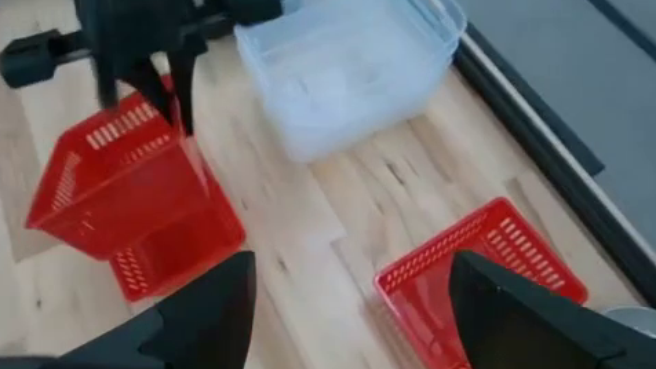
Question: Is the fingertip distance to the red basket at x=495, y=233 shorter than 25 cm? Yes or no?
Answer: no

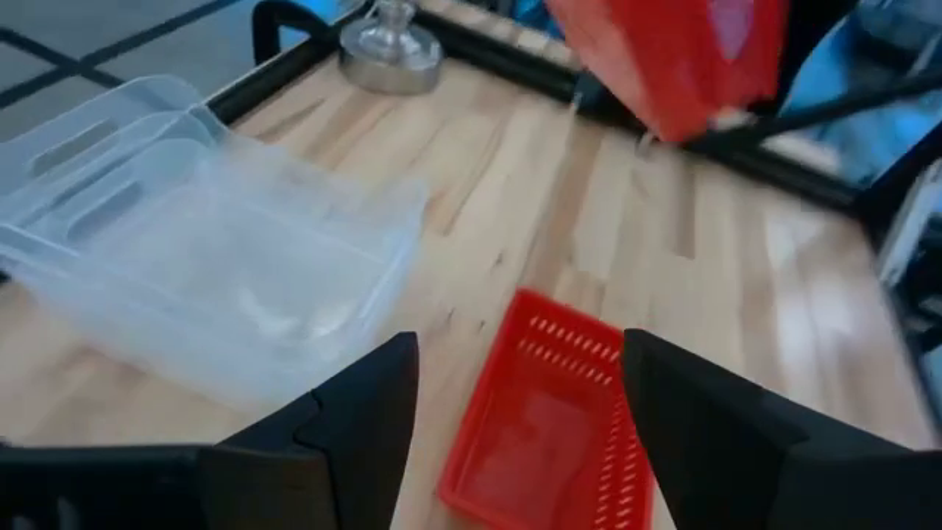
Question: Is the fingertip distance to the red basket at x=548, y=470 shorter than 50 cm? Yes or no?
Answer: yes

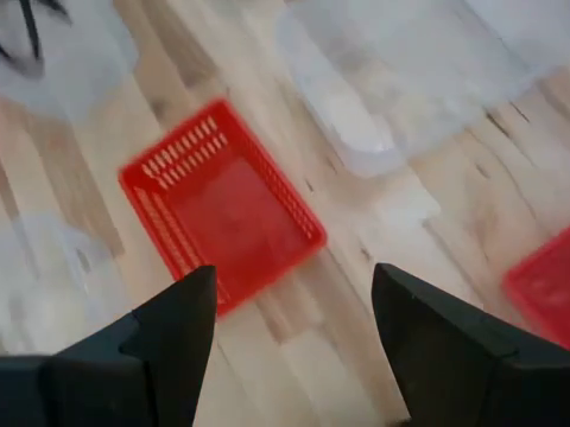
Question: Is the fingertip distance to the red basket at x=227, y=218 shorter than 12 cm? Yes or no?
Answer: no

